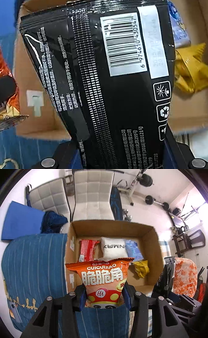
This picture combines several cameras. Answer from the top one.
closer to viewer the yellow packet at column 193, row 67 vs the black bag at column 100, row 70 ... black bag
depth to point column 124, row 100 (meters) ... 0.085
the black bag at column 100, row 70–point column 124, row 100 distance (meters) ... 0.018
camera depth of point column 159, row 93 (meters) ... 0.084
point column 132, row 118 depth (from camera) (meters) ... 0.088
